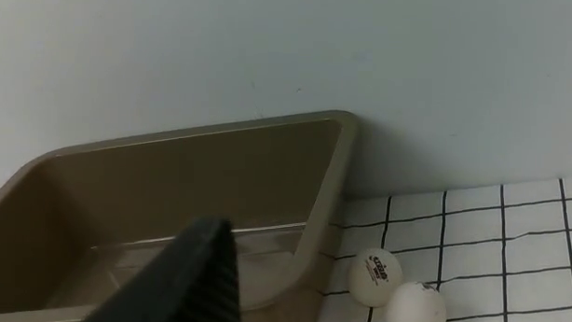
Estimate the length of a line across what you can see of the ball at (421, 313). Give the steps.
Actual size ≈ 3.9 cm
Opposite edges: (386, 313), (445, 313)
Apparent size = 445 - 386 = 59 px
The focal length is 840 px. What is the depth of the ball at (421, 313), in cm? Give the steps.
Depth = focal length × actual size / apparent size = 840 × 3.9 / 59 = 55.5 cm
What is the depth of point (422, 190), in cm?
71.4
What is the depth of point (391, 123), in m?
0.69
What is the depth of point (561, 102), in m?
0.65
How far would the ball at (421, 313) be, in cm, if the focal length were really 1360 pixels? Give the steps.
Depth = focal length × actual size / apparent size = 1360 × 3.9 / 59 = 89.9 cm
